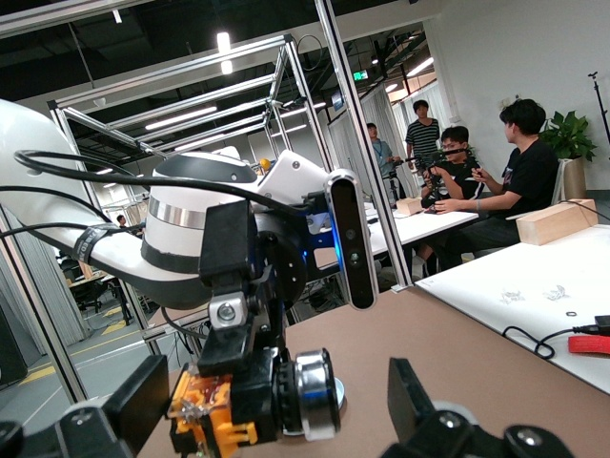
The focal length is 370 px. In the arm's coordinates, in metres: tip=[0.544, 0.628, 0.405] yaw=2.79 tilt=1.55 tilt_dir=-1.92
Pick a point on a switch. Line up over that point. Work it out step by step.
Switch: pixel (256, 401)
Going straight down, the gripper lands at: (303, 421)
Offset right in the picture ≈ -0.017 m
Offset up in the picture ≈ 0.000 m
Picture right, in the arm's axes = (cos(yaw), sin(yaw)) = (cos(2.79), sin(2.79)) = (-0.939, 0.344)
Picture up, in the arm's axes = (-sin(yaw), cos(yaw)) = (-0.344, -0.939)
Move = offset right × picture right + offset up × picture up = -0.017 × (-0.939, 0.344) + 0.000 × (-0.344, -0.939) = (0.016, -0.006) m
New position = tip + move = (0.544, 0.628) + (0.016, -0.006) = (0.560, 0.622) m
Distance to move = √(0.016² + (-0.006)²) = 0.017 m
Lined up already (within 0.02 m)? 0.017 < 0.02, so yes
